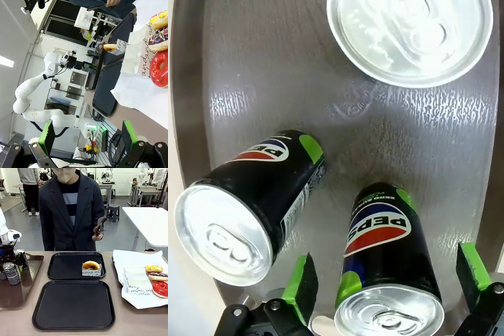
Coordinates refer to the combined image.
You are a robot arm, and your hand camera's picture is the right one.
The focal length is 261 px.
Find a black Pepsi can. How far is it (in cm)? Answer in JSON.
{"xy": [386, 267], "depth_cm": 10.9}
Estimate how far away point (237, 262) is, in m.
0.102
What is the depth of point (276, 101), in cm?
19.0
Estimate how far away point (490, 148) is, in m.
0.201
